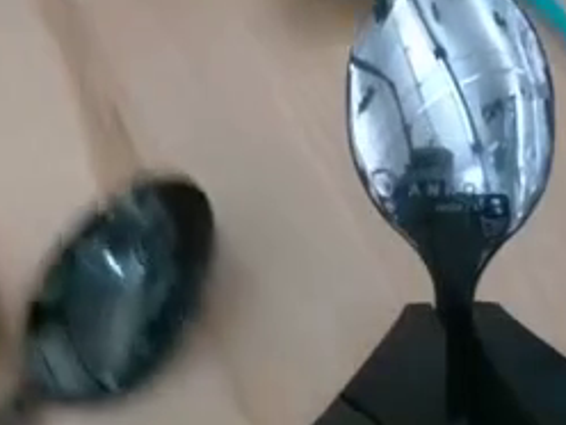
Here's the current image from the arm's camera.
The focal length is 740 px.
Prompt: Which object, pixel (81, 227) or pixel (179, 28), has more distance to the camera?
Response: It would be pixel (179, 28).

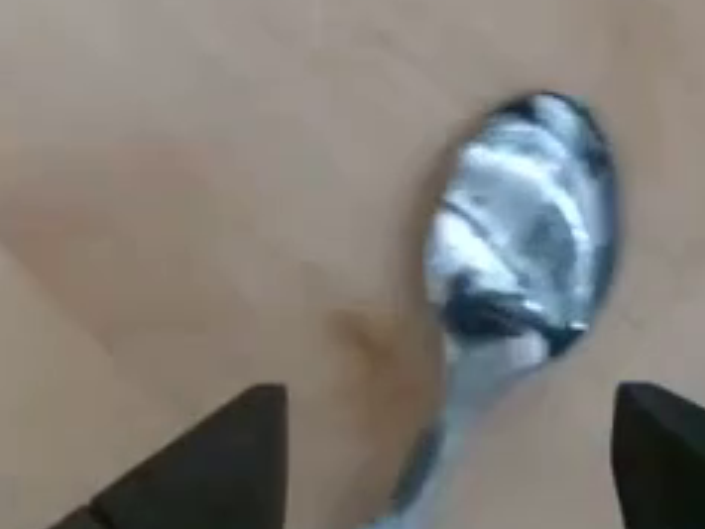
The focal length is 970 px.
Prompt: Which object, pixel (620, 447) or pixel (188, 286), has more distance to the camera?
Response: It would be pixel (188, 286).

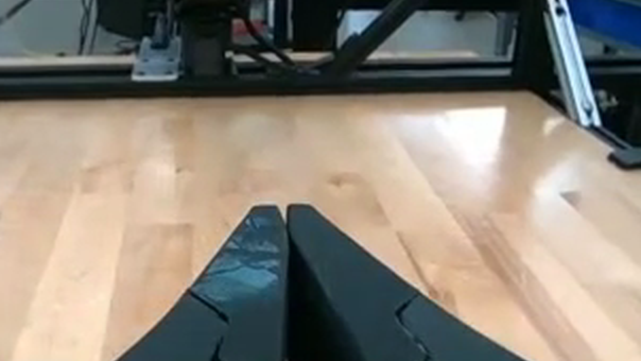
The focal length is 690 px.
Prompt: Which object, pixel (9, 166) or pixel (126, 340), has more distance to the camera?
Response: It would be pixel (9, 166).

